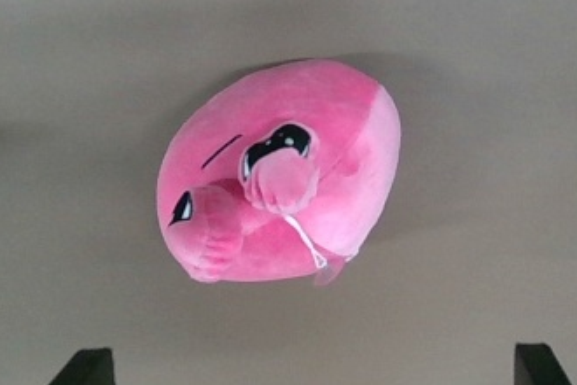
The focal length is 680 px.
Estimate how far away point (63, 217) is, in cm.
58.4
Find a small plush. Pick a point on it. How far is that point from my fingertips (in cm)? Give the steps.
Where the fingertips would meet: at (316, 357), depth ≈ 16.4 cm
Small plush: at (277, 174), depth ≈ 36.9 cm
Ahead = object depth − fingertip depth = 36.9 − 16.4 = 20.5 cm
Right of the fingertips ≈ -3.5 cm
Down from the fingertips ≈ -2.6 cm
Total distance = √(ahead² + right² + down²) = √(20.5² + (-3.5)² + (-2.6)²) = 21.0 cm
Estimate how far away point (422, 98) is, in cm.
55.2
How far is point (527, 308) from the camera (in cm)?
59.9
